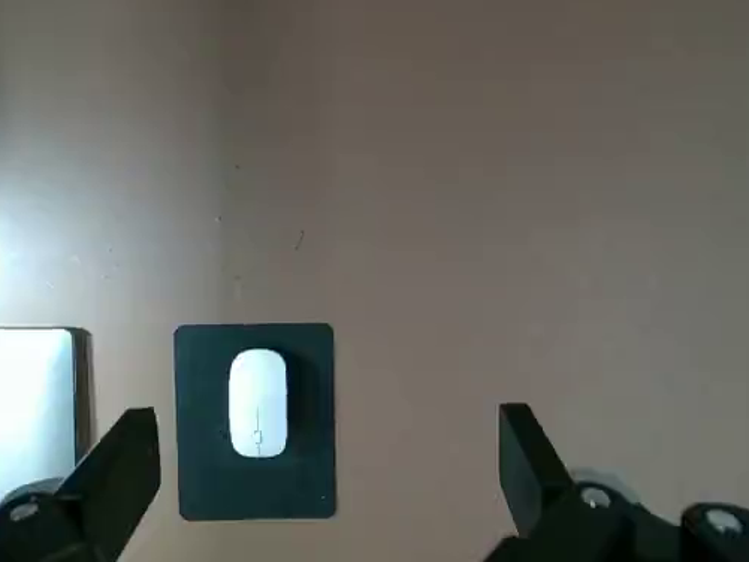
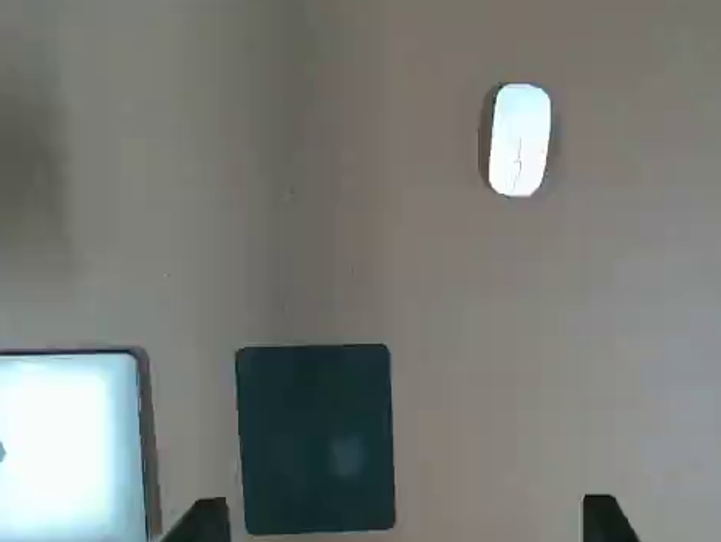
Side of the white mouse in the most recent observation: right.
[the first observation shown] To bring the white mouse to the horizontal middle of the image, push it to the right.
